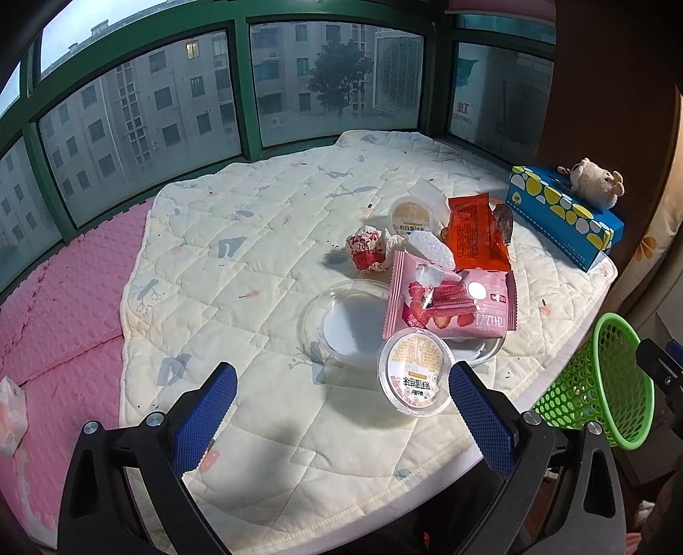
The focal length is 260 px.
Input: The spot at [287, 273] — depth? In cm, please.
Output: 30.9cm
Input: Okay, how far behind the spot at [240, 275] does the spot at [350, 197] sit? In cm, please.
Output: 12.4cm
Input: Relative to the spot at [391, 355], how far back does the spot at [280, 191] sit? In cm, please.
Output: 27.9cm
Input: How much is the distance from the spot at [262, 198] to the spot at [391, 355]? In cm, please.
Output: 38.3cm
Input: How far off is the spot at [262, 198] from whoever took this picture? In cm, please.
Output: 44.5cm
